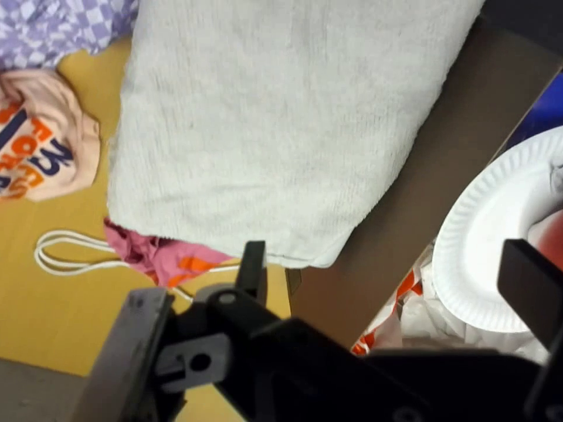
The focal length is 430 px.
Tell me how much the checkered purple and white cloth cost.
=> Can't tell from a photo.
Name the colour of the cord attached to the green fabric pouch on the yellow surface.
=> The pouch is pink, with a white cord.
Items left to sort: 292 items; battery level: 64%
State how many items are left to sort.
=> There are 292 items left to sort.
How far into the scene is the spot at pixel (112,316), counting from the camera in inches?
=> 29.7 in
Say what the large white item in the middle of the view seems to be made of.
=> It seems to be made of a soft woven fabric, like towelling.
